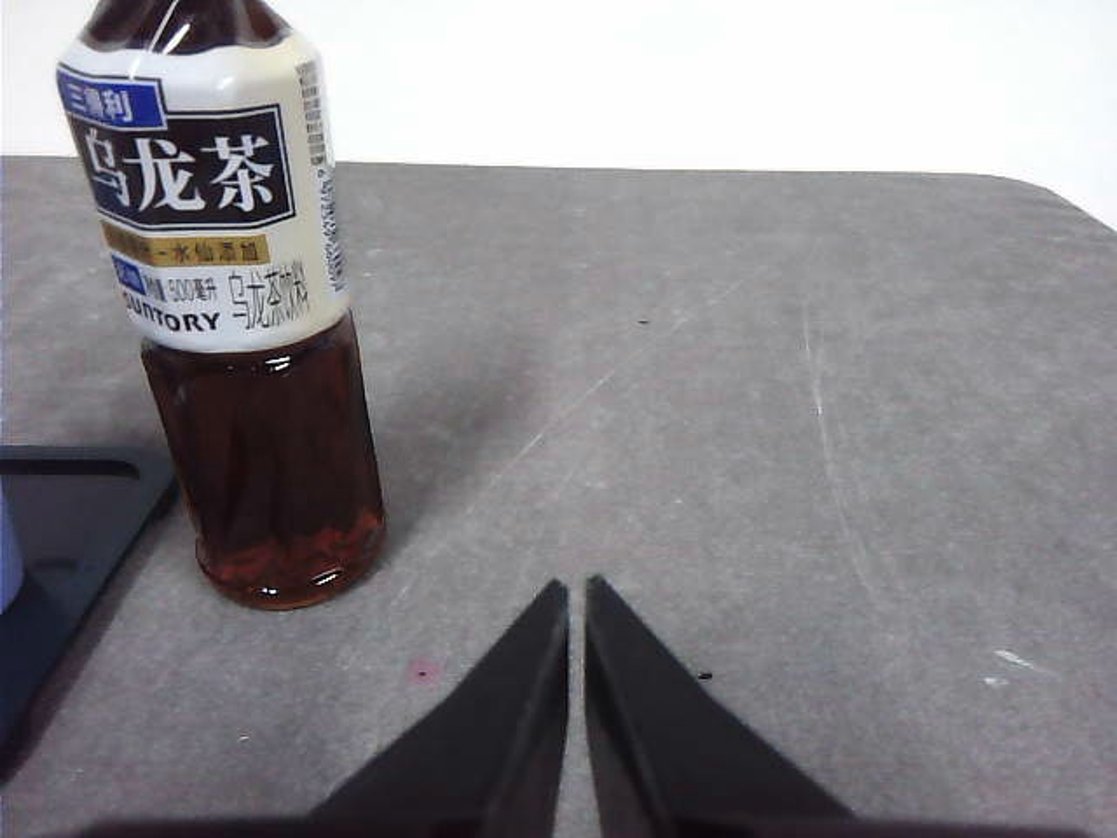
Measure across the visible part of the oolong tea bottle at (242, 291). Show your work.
True span ≈ 5.8 cm
Edges: (134, 324), (342, 262)
Apparent span = sqrt((342 - 134)^2 + (324 - 262)^2) = 217 px
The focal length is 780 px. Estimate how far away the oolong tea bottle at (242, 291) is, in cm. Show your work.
Distance from the camera = focal length * true span / apparent span = 780 * 5.8 / 217 = 20.8 cm
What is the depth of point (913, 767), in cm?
22.6
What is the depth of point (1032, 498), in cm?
32.8
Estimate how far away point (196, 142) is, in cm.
18.3
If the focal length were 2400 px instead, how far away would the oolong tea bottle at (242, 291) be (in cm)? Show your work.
Distance from the camera = focal length * true span / apparent span = 2400 * 5.8 / 217 = 64.1 cm
